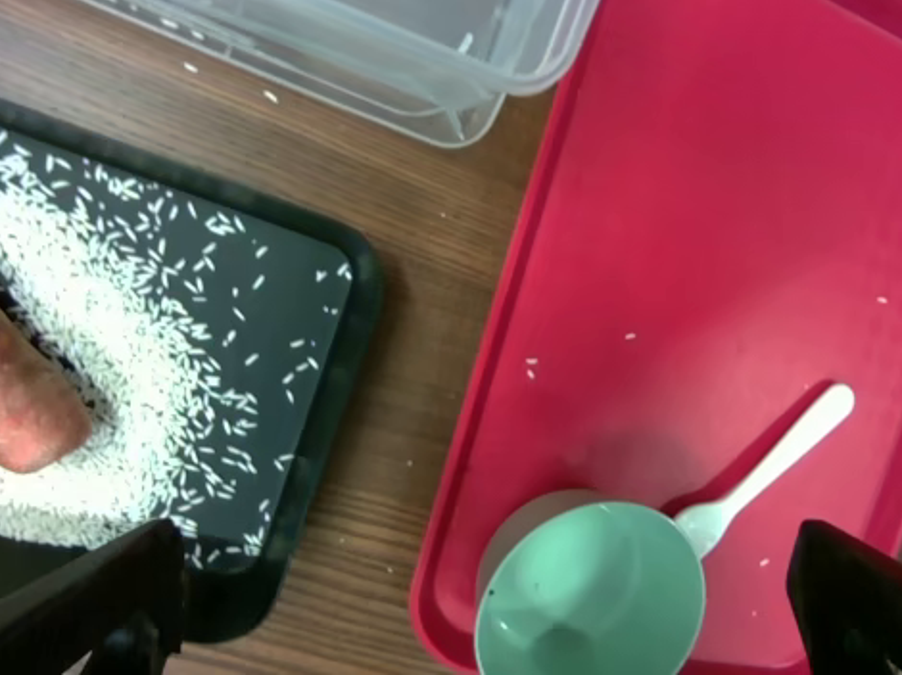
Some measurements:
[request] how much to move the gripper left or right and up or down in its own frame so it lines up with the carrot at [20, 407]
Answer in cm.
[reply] 18cm left, 5cm down
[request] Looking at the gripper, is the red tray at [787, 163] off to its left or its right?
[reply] right
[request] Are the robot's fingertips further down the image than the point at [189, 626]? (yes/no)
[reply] no
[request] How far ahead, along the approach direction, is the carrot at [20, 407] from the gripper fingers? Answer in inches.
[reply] 5in
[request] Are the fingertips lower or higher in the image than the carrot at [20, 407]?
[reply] lower
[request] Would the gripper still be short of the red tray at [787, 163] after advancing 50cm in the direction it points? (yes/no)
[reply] no
